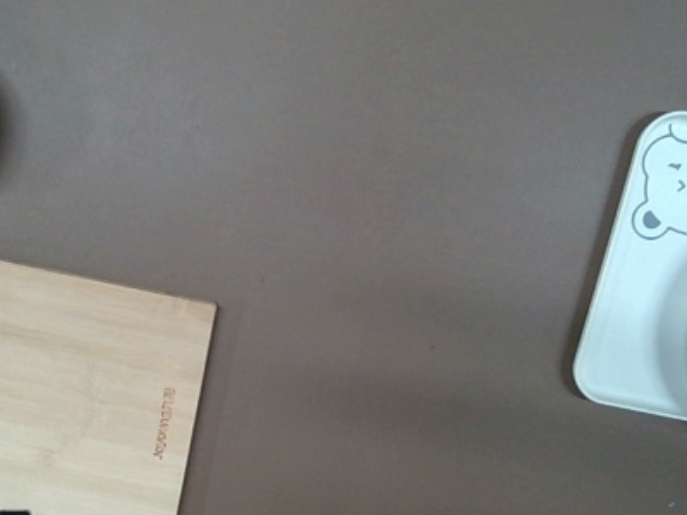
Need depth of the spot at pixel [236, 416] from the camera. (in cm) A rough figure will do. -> Approximately 61 cm.
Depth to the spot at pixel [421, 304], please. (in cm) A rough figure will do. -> Looks like 61 cm.
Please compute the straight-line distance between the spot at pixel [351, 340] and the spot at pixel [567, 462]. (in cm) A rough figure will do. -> Roughly 24 cm.
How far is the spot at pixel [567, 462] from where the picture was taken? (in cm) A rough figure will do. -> 64 cm or so.
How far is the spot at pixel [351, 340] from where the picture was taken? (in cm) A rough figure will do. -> 61 cm or so.
